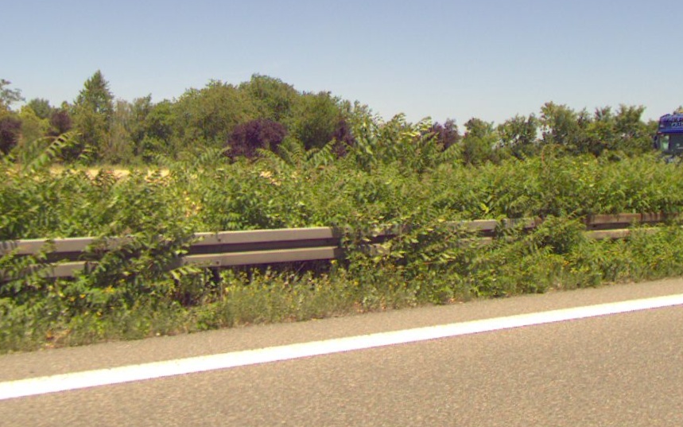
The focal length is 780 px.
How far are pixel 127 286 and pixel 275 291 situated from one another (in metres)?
1.29

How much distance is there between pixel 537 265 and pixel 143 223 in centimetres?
445

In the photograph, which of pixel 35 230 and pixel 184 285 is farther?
pixel 184 285

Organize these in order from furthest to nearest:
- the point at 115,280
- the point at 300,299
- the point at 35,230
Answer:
the point at 300,299, the point at 115,280, the point at 35,230

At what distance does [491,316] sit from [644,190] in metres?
4.62

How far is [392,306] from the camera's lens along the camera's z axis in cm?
723

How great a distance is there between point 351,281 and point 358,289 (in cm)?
9

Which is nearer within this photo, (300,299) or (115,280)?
(115,280)

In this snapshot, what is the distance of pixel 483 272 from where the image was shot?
8.19 meters

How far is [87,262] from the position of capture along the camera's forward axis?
20.5ft

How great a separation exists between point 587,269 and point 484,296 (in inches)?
70.7

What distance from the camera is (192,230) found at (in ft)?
22.3

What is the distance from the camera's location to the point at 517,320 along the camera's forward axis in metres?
6.80

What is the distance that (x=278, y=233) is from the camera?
7.27 meters

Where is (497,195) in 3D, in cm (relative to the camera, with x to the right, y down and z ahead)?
(172, -21, 902)

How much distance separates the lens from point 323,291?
7190mm

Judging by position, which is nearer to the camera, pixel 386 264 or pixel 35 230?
pixel 35 230

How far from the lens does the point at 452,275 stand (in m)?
8.16

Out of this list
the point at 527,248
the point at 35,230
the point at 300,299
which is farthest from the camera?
the point at 527,248

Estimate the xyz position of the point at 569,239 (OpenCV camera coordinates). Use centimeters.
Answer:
(255, 27, 924)

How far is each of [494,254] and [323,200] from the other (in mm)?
1994

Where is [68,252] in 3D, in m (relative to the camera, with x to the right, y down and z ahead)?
(-2.20, 0.31, 6.17)

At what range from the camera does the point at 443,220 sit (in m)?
8.34
